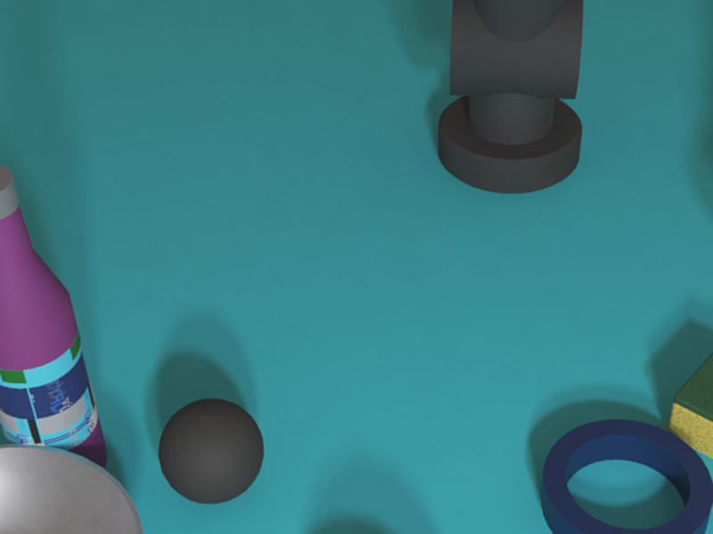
the surface at (x=140, y=479) camera range (m): 0.80
the surface at (x=536, y=377) camera range (m): 0.86
the ball at (x=210, y=451) camera range (m): 0.74
the surface at (x=86, y=521) camera range (m): 0.75
